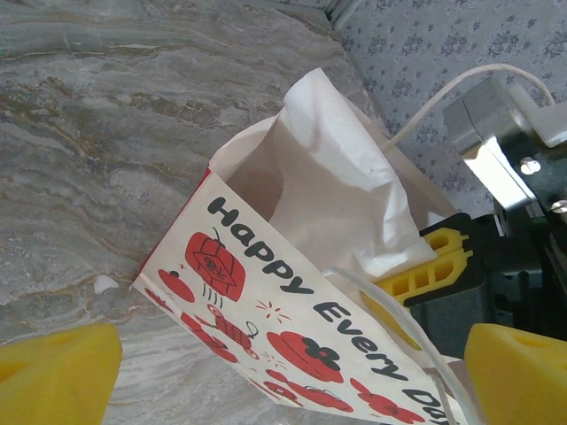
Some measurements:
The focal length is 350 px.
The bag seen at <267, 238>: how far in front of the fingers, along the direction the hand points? 76 mm.
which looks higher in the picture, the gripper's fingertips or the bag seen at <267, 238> The bag seen at <267, 238>.
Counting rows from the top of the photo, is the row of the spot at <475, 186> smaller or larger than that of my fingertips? Smaller.
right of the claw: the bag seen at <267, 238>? Nope.
